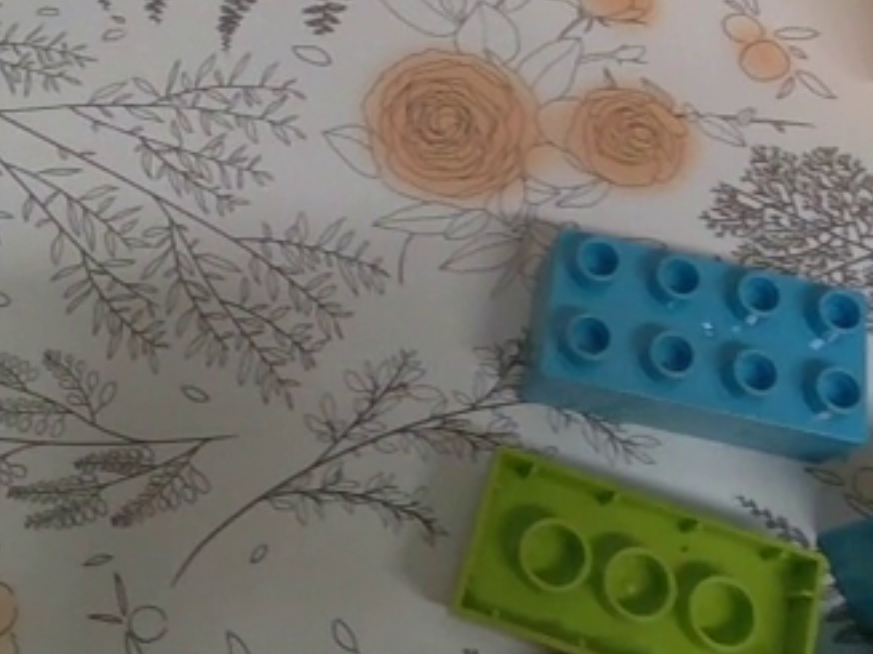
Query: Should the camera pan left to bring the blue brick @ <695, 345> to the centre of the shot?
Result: no
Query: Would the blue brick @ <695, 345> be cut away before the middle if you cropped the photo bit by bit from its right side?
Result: yes
